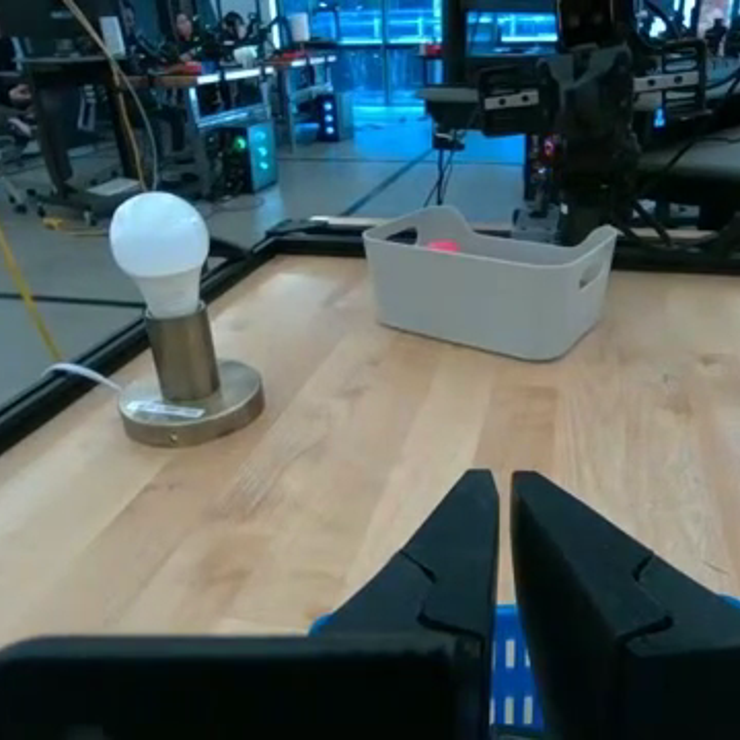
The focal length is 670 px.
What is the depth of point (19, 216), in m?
4.430
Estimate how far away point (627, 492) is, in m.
0.387
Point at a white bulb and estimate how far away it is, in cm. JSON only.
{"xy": [159, 229], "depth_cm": 40.2}
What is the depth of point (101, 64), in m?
4.016
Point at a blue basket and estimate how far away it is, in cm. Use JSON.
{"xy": [516, 706], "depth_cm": 24.7}
